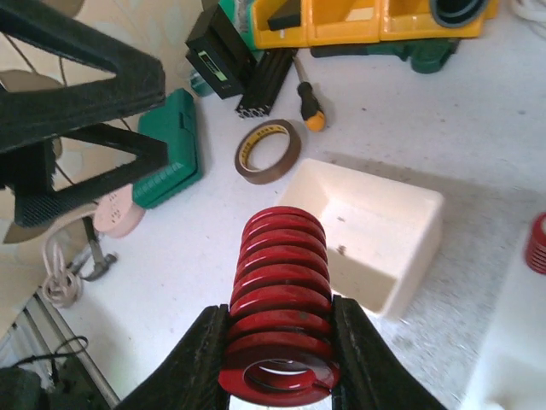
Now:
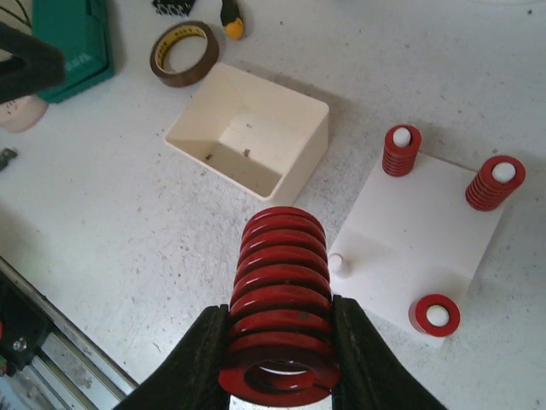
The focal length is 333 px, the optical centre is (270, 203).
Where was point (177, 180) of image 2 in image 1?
hidden
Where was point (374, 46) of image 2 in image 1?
[477, 118]
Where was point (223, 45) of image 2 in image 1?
[305, 138]
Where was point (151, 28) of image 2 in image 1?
[235, 132]
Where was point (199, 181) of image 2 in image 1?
hidden
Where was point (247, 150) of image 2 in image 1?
[342, 247]
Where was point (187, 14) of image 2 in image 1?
[267, 114]
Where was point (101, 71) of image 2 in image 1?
[191, 176]
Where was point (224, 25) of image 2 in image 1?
[305, 119]
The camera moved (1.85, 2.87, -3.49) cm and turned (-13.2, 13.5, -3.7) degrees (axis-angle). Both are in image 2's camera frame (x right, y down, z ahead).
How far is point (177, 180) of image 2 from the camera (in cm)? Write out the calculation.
Same point in image 1: hidden, so can't triangulate
Estimated depth ~ 41.3 cm
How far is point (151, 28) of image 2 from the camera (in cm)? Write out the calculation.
Same point in image 1: (235, 132)
Lens distortion: small
Without the rotation = (235, 132) rotated by (13.2, -13.5, 3.7) degrees = (153, 34)
Parallax in y = 34 - 28 = 6 px, too small to triangulate
Estimated depth ~ 51.5 cm
